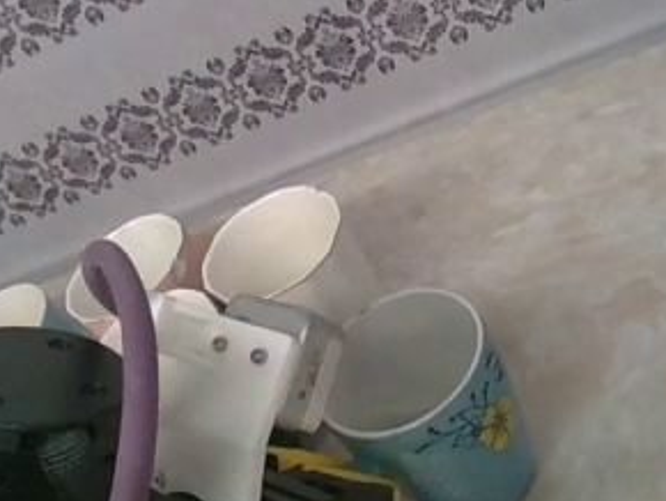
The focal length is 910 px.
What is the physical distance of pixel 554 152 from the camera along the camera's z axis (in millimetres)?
607

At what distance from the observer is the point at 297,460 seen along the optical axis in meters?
0.360

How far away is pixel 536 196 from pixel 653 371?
0.161 m

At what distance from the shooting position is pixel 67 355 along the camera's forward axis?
0.250 metres

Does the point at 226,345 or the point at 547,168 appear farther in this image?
the point at 547,168

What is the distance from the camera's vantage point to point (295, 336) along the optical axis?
0.307m

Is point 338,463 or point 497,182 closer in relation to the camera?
point 338,463

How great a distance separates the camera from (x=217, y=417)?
30.6cm

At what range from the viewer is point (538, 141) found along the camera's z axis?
622mm

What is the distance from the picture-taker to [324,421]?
1.273ft

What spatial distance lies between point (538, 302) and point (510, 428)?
140 millimetres

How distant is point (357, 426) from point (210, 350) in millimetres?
117

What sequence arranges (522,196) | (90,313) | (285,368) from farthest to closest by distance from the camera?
1. (522,196)
2. (90,313)
3. (285,368)

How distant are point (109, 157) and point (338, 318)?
0.352 m

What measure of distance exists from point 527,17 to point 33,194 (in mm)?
437

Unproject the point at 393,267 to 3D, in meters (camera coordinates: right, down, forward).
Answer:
(0.040, 0.012, 0.601)

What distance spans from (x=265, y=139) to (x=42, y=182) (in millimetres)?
199

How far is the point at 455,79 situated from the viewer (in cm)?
70.5

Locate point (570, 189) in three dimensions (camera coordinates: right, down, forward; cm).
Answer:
(15.1, -3.8, 57.6)

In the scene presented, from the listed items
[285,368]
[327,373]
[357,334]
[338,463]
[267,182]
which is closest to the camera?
[285,368]

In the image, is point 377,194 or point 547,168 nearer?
point 547,168

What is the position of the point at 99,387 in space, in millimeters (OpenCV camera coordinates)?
(-62, 36, 238)

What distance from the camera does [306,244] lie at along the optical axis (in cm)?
51.5
